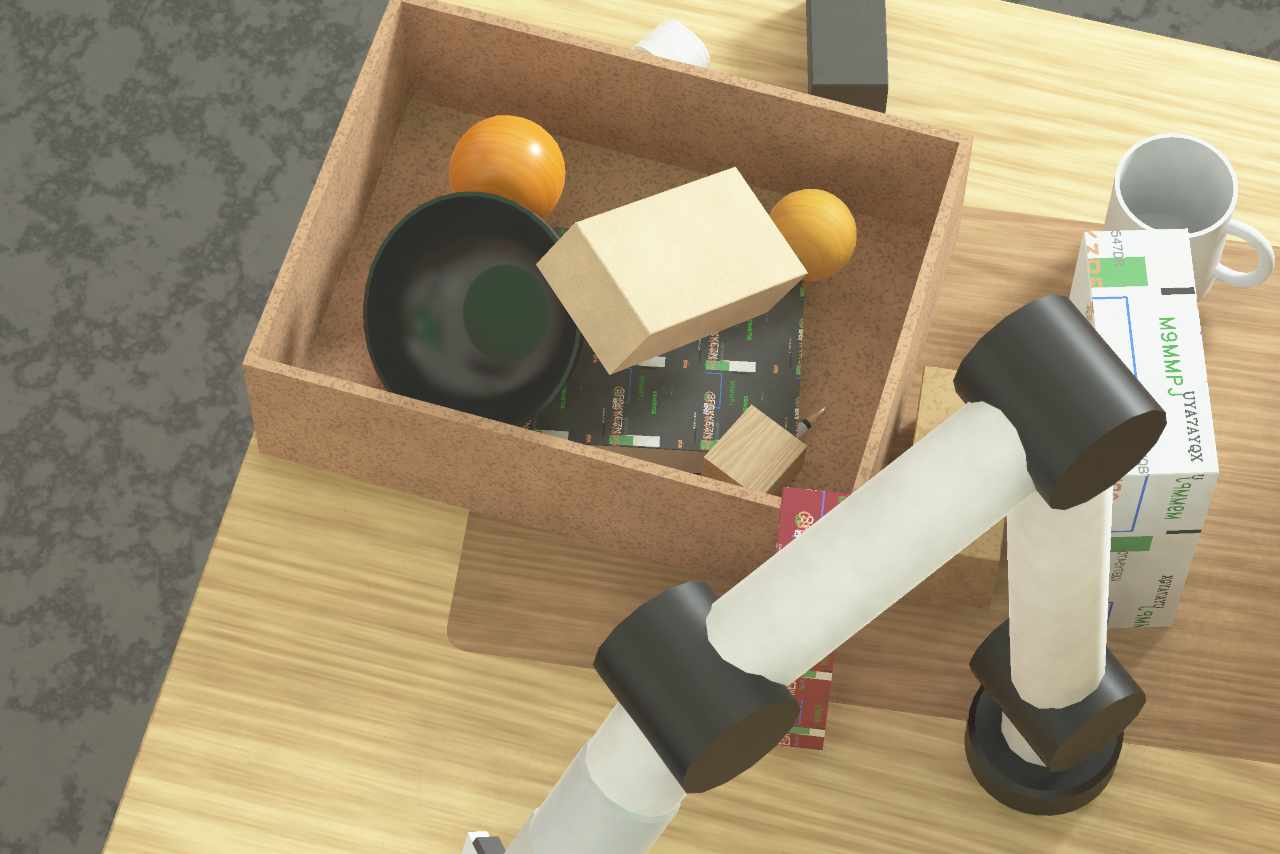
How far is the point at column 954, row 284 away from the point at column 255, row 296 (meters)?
1.10 m
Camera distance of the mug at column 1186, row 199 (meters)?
2.44 m
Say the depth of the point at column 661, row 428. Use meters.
2.34 m
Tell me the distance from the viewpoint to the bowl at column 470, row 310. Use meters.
2.36 m
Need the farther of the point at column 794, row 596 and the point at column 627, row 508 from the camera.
The point at column 627, row 508
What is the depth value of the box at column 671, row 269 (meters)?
2.24 m
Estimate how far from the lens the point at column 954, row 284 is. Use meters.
2.44 m
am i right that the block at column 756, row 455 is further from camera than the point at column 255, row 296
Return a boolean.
False
